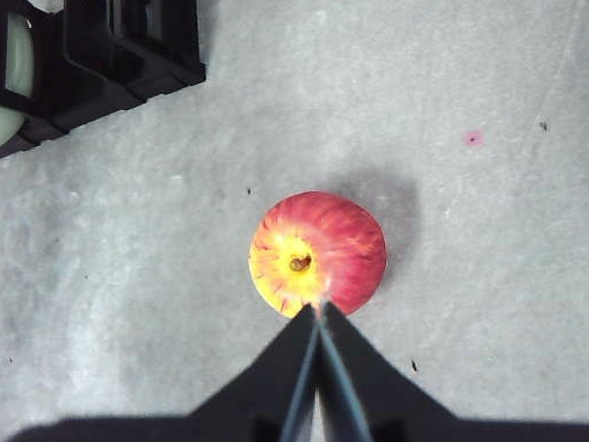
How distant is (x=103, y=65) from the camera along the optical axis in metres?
0.41

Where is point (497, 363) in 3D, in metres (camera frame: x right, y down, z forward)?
(0.108, 0.075, 0.273)

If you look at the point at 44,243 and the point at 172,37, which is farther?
the point at 44,243

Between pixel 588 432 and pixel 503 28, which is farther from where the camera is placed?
pixel 503 28

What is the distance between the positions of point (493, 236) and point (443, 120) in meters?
0.07

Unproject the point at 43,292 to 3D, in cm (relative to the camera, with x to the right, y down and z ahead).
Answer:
(-22.9, 6.6, 49.3)

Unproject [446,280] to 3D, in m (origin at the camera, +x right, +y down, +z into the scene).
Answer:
(0.087, 0.034, 0.294)

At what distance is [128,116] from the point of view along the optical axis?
1.511ft

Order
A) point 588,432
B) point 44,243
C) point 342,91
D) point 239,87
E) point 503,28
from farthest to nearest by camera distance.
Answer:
point 44,243 > point 239,87 > point 342,91 > point 503,28 > point 588,432

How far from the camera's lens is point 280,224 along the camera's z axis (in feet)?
0.92

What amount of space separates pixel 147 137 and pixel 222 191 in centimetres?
9.8

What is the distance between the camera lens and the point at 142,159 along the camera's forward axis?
444mm

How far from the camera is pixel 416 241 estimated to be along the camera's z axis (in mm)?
306

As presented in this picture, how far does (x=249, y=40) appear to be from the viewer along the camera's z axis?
0.40 m

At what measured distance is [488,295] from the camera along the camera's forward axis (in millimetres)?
280

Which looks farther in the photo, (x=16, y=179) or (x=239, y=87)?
(x=16, y=179)

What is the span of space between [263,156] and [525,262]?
19.0 centimetres

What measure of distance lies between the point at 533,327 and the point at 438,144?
0.377 ft

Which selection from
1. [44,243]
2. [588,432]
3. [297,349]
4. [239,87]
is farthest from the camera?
[44,243]

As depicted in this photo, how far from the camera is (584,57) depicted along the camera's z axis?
268mm

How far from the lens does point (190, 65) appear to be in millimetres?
404

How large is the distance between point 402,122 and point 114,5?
0.688 feet

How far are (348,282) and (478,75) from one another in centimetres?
14.3
